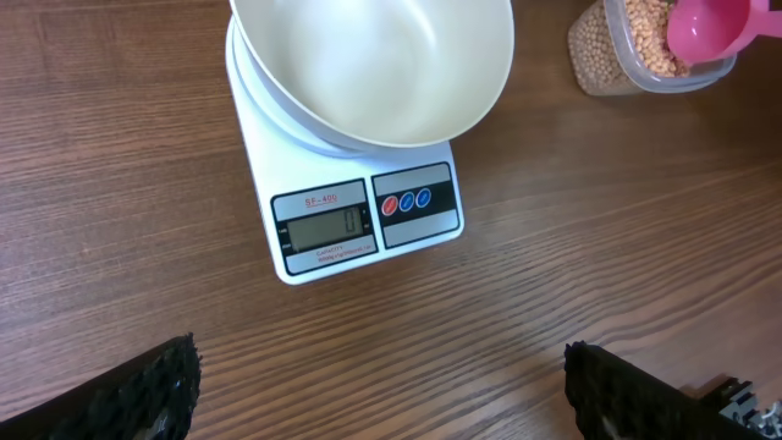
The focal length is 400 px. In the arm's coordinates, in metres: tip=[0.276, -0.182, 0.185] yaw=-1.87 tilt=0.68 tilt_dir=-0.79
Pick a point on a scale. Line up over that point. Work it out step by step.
Scale: at (359, 207)
Spot straight below the gripper: (289, 302)
Error right in the picture ≈ 0.044 m
Error up in the picture ≈ 0.069 m
Picture right, in the arm's axes = (cos(yaw), sin(yaw)) = (cos(-1.87), sin(-1.87)) = (-0.295, -0.956)
Picture up, in the arm's axes = (-sin(yaw), cos(yaw)) = (0.956, -0.295)
Move = error right × picture right + error up × picture up = 0.044 × (-0.295, -0.956) + 0.069 × (0.956, -0.295) = (0.053, -0.062) m
New position = tip + move = (0.276, -0.182) + (0.053, -0.062) = (0.329, -0.244) m
Distance to move = √(0.053² + (-0.062)²) = 0.082 m
Lined up before moving (within 0.02 m)? 0.082 ≥ 0.02, so no
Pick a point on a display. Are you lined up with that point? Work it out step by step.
Display: at (315, 231)
Spot straight below the gripper: (289, 302)
Error right in the picture ≈ 0.013 m
Error up in the picture ≈ 0.050 m
Picture right, in the arm's axes = (cos(yaw), sin(yaw)) = (cos(-1.87), sin(-1.87)) = (-0.295, -0.956)
Picture up, in the arm's axes = (-sin(yaw), cos(yaw)) = (0.956, -0.295)
Move = error right × picture right + error up × picture up = 0.013 × (-0.295, -0.956) + 0.050 × (0.956, -0.295) = (0.044, -0.027) m
New position = tip + move = (0.276, -0.182) + (0.044, -0.027) = (0.320, -0.209) m
Distance to move = √(0.044² + (-0.027)²) = 0.052 m
Lined up (within 0.02 m)? 0.052 ≥ 0.02, so no
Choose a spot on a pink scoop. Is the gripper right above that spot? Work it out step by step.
Pink scoop: at (715, 26)
Spot straight below the gripper: (289, 302)
Error right in the picture ≈ 0.318 m
Error up in the picture ≈ 0.224 m
Picture right, in the arm's axes = (cos(yaw), sin(yaw)) = (cos(-1.87), sin(-1.87)) = (-0.295, -0.956)
Picture up, in the arm's axes = (-sin(yaw), cos(yaw)) = (0.956, -0.295)
Move = error right × picture right + error up × picture up = 0.318 × (-0.295, -0.956) + 0.224 × (0.956, -0.295) = (0.120, -0.370) m
New position = tip + move = (0.276, -0.182) + (0.120, -0.370) = (0.396, -0.552) m
Distance to move = √(0.120² + (-0.370)²) = 0.389 m
Lined up (within 0.02 m)? 0.389 ≥ 0.02, so no
